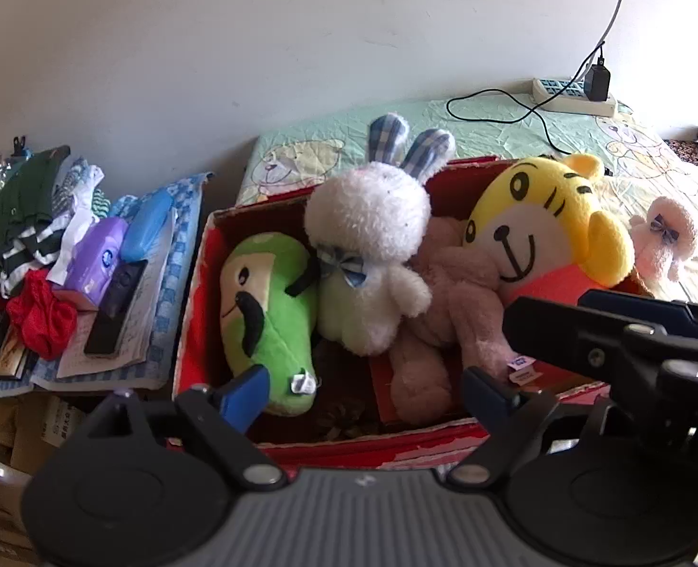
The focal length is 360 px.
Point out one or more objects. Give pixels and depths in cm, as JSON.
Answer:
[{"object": "pinkish-brown bear", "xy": [452, 292], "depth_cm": 21.6}, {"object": "red cardboard box", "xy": [357, 444], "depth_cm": 15.1}, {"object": "white rabbit", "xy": [371, 239], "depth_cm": 20.0}, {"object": "purple tissue pack", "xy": [97, 258], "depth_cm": 44.3}, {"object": "power strip", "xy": [571, 95], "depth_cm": 48.9}, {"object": "black remote", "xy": [113, 310], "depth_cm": 43.4}]

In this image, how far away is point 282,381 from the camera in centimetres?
20.1

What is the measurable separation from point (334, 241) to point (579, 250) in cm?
14.9

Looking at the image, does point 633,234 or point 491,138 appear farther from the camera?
point 491,138

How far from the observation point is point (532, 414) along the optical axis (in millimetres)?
79

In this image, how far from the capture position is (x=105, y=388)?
0.370 m

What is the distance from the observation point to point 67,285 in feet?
1.347

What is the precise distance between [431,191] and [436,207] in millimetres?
15

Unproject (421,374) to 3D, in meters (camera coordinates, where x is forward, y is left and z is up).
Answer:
(0.204, -0.043, -0.054)

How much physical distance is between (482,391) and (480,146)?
1.519ft

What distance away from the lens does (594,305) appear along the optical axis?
0.123 meters

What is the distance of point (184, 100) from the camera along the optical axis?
56.1cm

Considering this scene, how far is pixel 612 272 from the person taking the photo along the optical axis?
0.166m

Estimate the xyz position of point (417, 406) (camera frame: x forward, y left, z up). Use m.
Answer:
(0.196, -0.039, -0.071)

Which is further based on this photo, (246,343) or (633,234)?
(633,234)

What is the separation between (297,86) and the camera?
570 millimetres

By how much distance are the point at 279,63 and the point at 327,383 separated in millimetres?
545

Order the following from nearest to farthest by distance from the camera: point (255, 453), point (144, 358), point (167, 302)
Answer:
point (255, 453) → point (144, 358) → point (167, 302)
